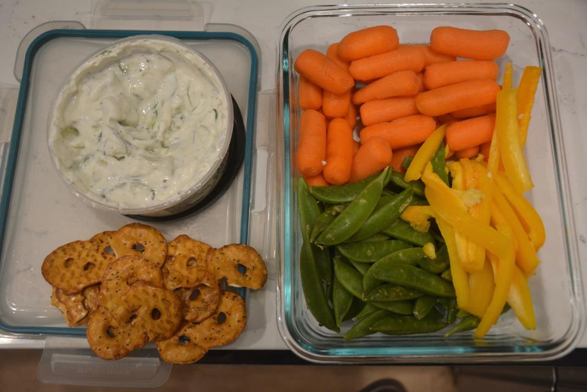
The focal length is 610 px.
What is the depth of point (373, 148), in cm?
39.4
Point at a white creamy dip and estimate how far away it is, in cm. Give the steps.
Location: (140, 124)
Opposite edges: (56, 164), (221, 84)
Span in pixels = √((221 - 56)² + (164 - 84)²) = 183 px
Actual span ≈ 12.0 cm
Depth = focal length · actual span / span in pixels = 610 · 12.0 / 183 = 40.0 cm
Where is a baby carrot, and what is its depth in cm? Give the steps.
Location: (469, 43)
Opposite edges: (430, 40), (507, 45)
Span in pixels = √((507 - 430)² + (45 - 40)²) = 77 px
Actual span ≈ 5.2 cm
Depth = focal length · actual span / span in pixels = 610 · 5.2 / 77 = 41.2 cm
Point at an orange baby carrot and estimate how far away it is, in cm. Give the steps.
Location: (457, 97)
Opposite edges: (417, 105), (499, 88)
Span in pixels = √((499 - 417)² + (105 - 88)²) = 84 px
Actual span ≈ 5.5 cm
Depth = focal length · actual span / span in pixels = 610 · 5.5 / 84 = 39.9 cm
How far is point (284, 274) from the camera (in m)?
0.384
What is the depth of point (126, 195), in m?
0.386
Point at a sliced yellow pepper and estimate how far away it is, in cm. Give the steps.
Location: (499, 283)
Opposite edges: (482, 336), (510, 228)
Span in pixels = √((510 - 482)² + (336 - 228)²) = 112 px
Actual span ≈ 6.6 cm
Depth = focal length · actual span / span in pixels = 610 · 6.6 / 112 = 35.9 cm
